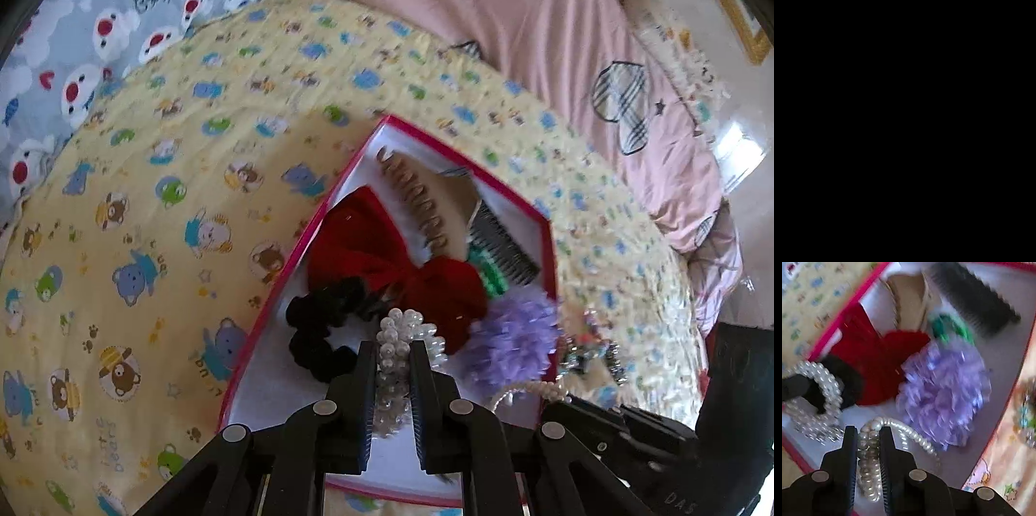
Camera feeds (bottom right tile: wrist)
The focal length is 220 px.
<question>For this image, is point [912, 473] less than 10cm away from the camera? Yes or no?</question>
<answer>Yes</answer>
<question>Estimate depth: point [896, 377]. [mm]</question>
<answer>202mm</answer>
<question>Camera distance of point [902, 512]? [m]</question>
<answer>0.067m</answer>
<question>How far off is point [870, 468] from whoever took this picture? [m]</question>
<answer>0.120m</answer>
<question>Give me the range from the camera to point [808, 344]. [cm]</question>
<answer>29.6cm</answer>
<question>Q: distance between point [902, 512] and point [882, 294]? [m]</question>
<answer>0.263m</answer>
